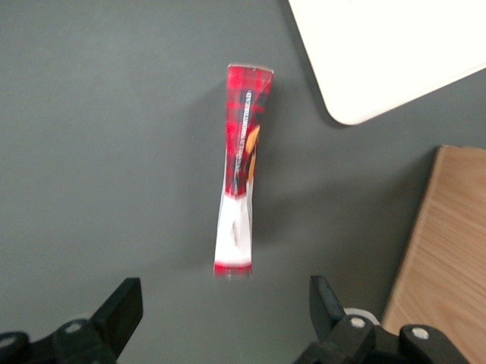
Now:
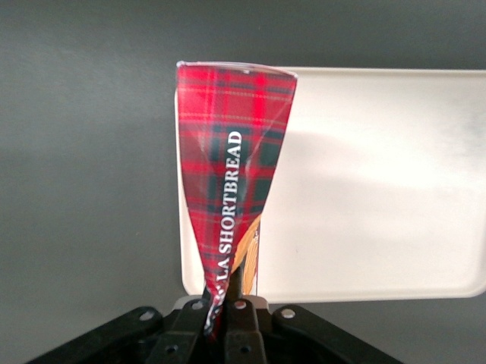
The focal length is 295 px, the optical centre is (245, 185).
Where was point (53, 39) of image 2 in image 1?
out of view
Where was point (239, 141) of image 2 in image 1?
moved
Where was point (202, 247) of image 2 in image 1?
moved
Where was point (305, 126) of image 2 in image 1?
out of view
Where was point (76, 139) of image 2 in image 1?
[185, 17]
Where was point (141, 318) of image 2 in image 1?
on the gripper
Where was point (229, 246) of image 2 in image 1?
moved
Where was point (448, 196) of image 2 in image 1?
out of view
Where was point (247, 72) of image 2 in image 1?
moved
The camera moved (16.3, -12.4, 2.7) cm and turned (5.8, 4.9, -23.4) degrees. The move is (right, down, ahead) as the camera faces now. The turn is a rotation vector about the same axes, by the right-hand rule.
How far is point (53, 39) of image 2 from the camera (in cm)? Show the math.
Same point in image 1: out of view, so can't triangulate
Estimated depth ≈ 30.0 cm
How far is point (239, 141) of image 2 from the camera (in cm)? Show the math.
Same point in image 1: it moved, so can't triangulate
Estimated depth ≈ 10.3 cm
